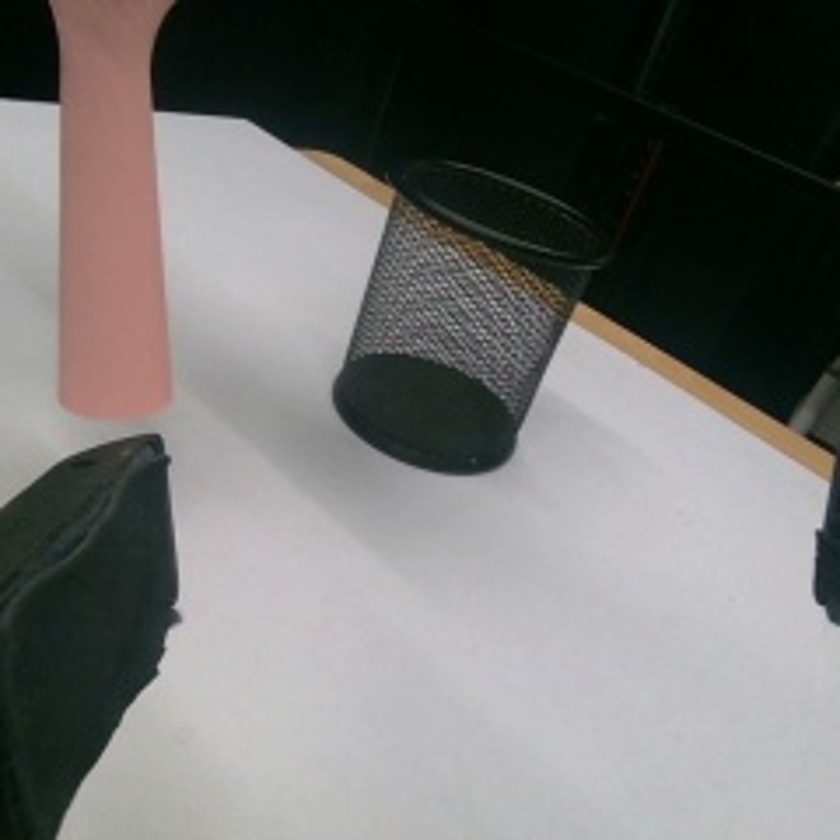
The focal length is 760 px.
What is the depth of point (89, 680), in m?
0.070
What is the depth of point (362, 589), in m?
0.238
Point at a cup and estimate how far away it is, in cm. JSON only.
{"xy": [463, 316], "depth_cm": 27.0}
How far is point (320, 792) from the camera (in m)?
0.179
